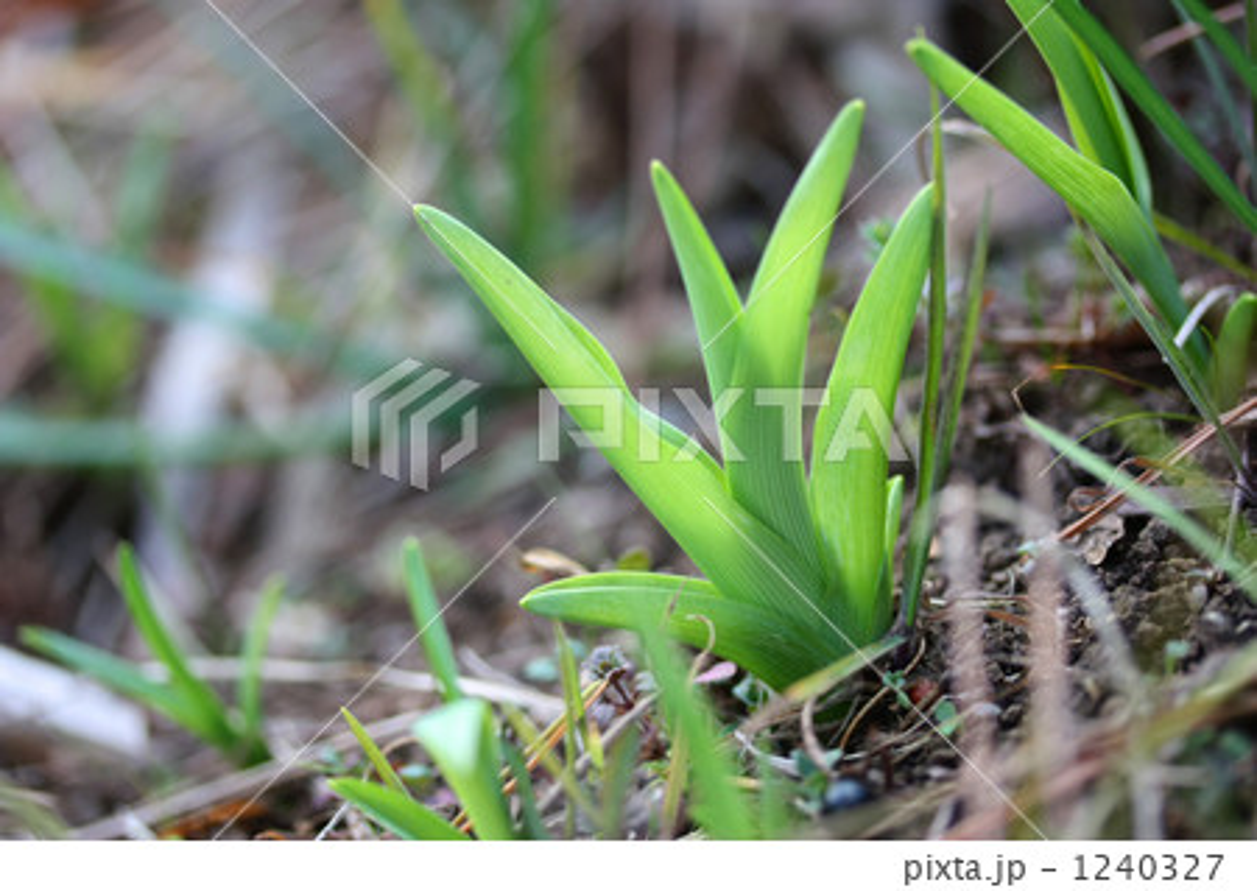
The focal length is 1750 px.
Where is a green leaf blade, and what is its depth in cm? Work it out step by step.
Location: (850, 411)
Endpoints: (856, 641), (928, 188)
Span in the image = √((928 − 856)² + (641 − 188)²) = 459 px
Physical span ≈ 7.8 cm
Distance = focal length × physical span / span in the image = 1750 × 7.8 / 459 = 29.7 cm
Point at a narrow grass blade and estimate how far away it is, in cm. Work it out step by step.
Location: (934, 375)
Endpoints: (906, 615), (934, 90)
Span in the image = √((934 − 906)² + (615 − 90)²) = 526 px
Physical span ≈ 9.4 cm
Distance = focal length × physical span / span in the image = 1750 × 9.4 / 526 = 31.3 cm
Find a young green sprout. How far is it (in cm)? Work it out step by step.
Location: (763, 479)
Endpoints: (657, 166), (775, 685)
Span in the image = √((775 − 657)² + (685 − 166)²) = 532 px
Physical span ≈ 9.1 cm
Distance = focal length × physical span / span in the image = 1750 × 9.1 / 532 = 29.9 cm
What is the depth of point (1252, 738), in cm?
25.6
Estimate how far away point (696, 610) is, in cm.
29.9
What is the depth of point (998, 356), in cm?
39.2
